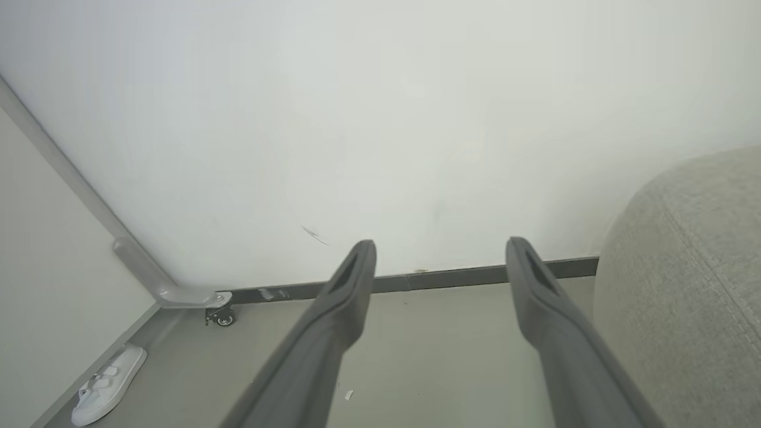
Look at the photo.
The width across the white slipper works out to 0.071m.
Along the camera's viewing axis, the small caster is 0.762m out.
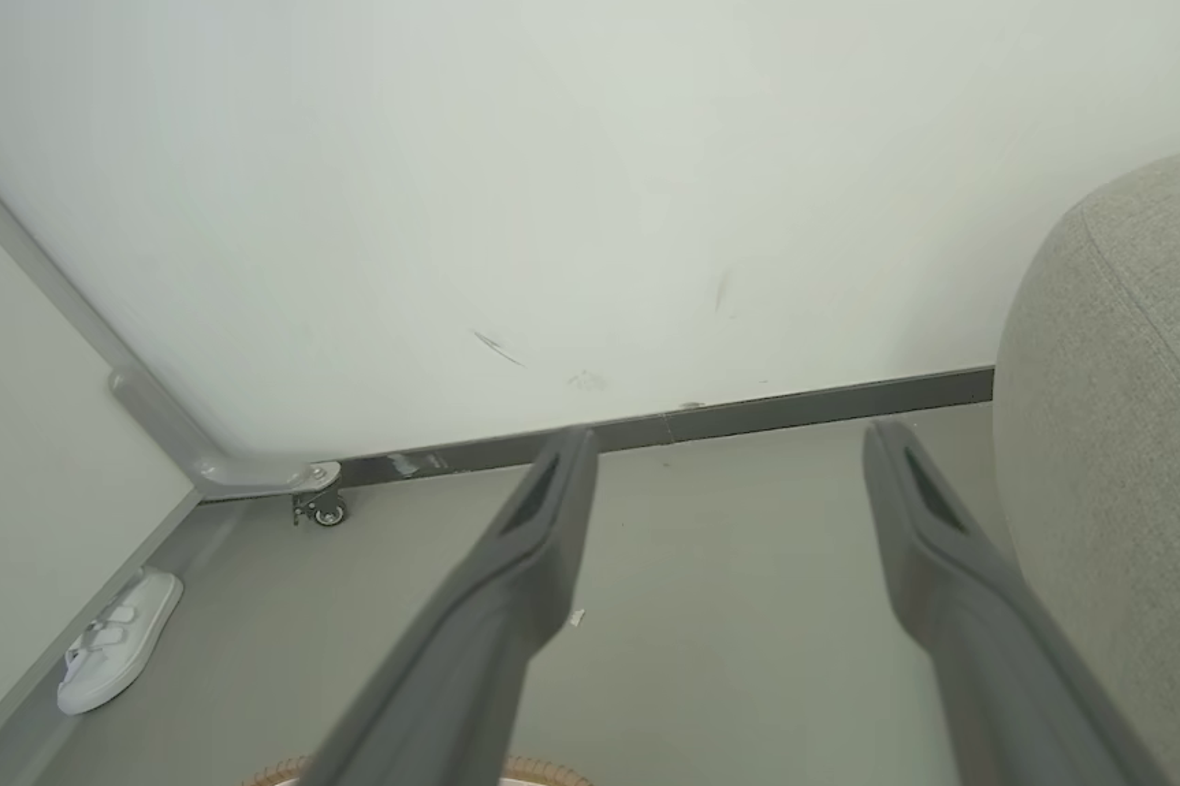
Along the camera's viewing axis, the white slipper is 0.741m out.
